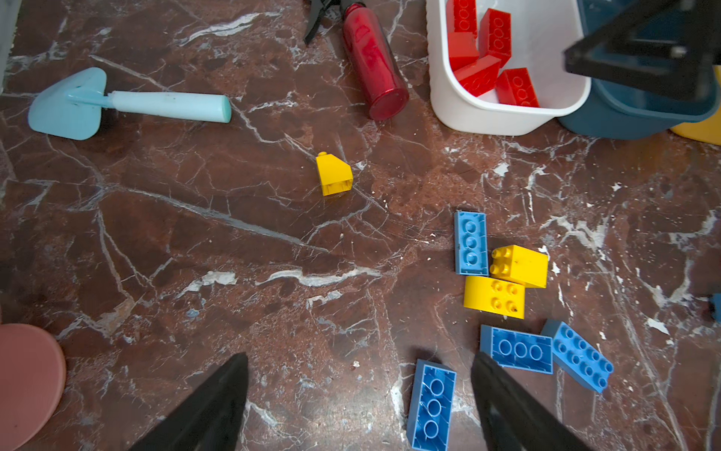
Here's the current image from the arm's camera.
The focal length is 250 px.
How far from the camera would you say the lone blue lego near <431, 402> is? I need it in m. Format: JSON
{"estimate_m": 0.233}
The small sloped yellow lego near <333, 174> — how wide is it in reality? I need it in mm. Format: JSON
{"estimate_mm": 32}
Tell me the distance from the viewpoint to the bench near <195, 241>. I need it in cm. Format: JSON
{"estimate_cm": 25.3}
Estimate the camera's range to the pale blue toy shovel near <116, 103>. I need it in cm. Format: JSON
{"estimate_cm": 24.6}
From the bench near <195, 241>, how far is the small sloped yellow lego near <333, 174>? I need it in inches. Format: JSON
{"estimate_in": 6.0}
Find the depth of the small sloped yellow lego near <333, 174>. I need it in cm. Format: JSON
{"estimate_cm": 25.1}
